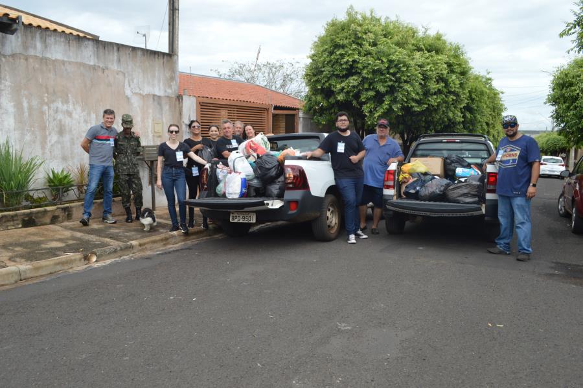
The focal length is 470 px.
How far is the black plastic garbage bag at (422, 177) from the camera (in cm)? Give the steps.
Endpoints: (412, 178), (435, 177)
Real size: about 35.7 cm
Size in the image = sqrt((435 - 412)^2 + (178 - 177)^2) = 23 px
Distance from the camera = focal length * real size / size in the image = 470 * 35.7 / 23 = 729.5 cm
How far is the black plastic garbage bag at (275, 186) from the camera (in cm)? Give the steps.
Endpoints: (281, 175), (281, 197)
Real size: about 30.6 cm
Size in the image = 197 - 175 = 22 px
Distance from the camera = focal length * real size / size in the image = 470 * 30.6 / 22 = 653.7 cm
